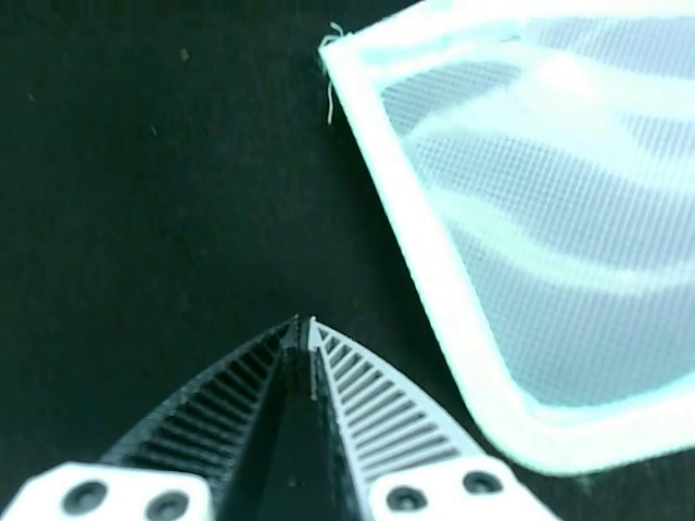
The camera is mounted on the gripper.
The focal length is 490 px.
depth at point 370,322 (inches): 6
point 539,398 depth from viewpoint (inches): 5
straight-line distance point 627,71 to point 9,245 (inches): 9
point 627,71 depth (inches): 6
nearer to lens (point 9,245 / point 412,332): point 412,332
